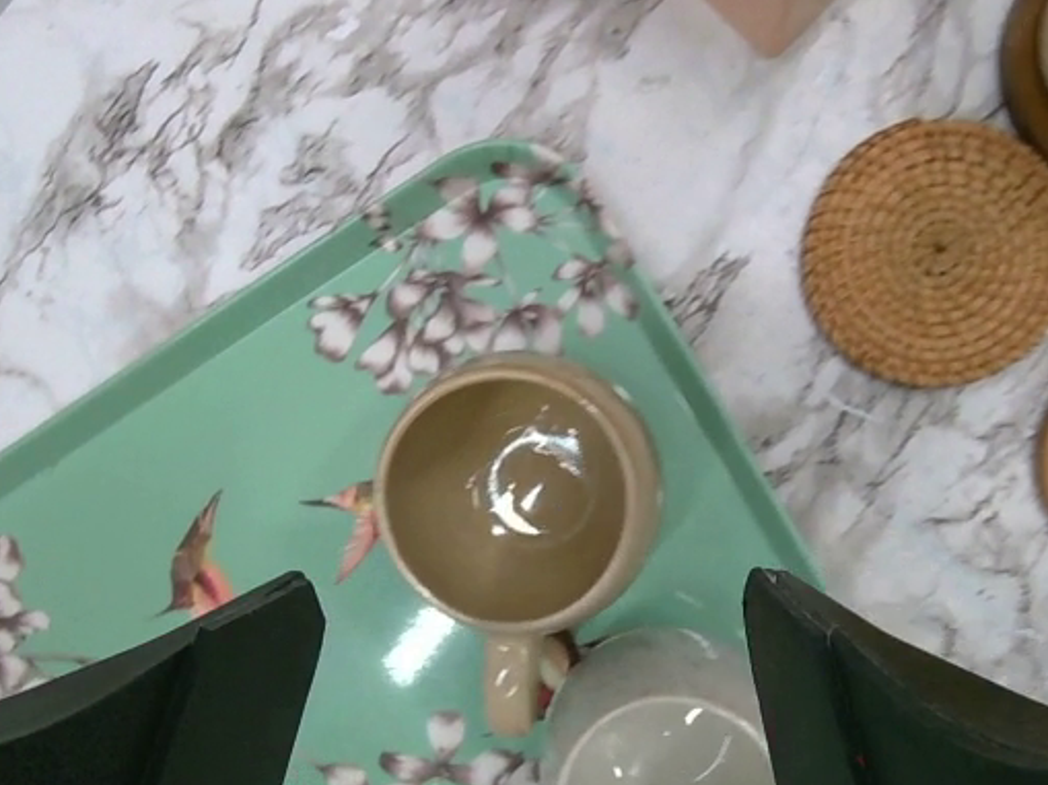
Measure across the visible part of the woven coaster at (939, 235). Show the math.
Actual span ≈ 10.5 cm
Edges: (938, 122), (938, 386)
Apparent span = 386 - 122 = 264 px
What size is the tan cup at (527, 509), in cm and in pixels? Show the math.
Actual span ≈ 8.9 cm
Edges: (449, 374), (590, 616)
Apparent span = √((590 - 449)² + (616 - 374)²) = 280 px
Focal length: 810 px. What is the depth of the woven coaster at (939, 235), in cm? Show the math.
Depth = focal length × actual span / apparent span = 810 × 10.5 / 264 = 32.2 cm
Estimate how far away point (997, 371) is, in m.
0.328
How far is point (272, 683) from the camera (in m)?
0.125
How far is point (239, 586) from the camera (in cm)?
36.2
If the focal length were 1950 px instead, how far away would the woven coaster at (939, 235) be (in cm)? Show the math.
Depth = focal length × actual span / apparent span = 1950 × 10.5 / 264 = 77.6 cm
